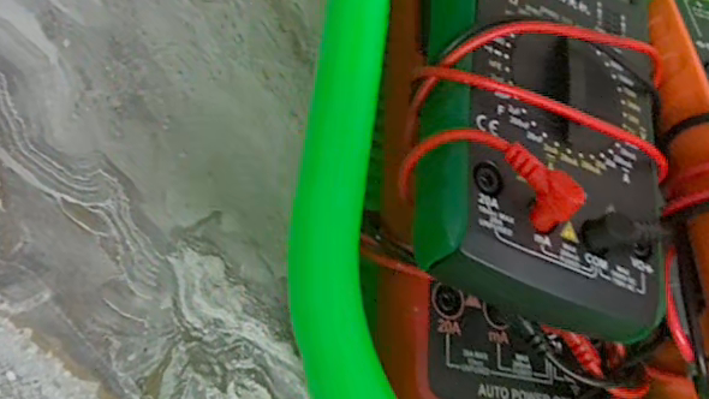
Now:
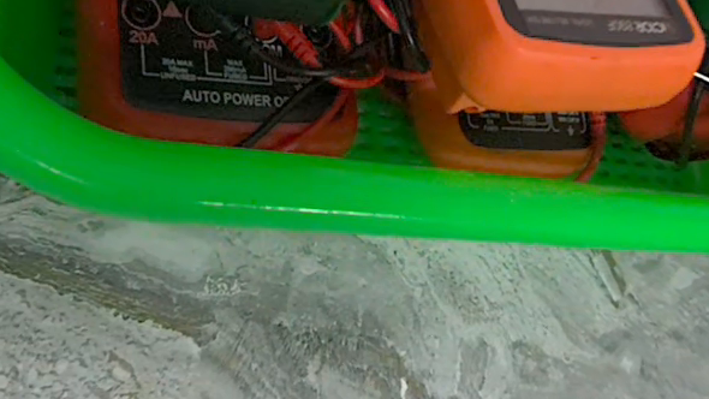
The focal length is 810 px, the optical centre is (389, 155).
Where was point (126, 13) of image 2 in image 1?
[436, 301]
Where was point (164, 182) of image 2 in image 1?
out of view
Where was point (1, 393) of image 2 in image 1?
out of view
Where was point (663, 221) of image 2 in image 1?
out of view
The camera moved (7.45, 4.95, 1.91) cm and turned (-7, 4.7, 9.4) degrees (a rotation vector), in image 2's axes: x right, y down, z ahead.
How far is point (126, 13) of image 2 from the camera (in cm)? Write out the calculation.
Same point in image 1: (436, 301)
Lens distortion: small, but non-square pixels can throw off triangulation
Depth by eye ≈ 23.6 cm
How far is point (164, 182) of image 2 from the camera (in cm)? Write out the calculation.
Same point in image 1: out of view, so can't triangulate
Depth by eye ≈ 16.8 cm
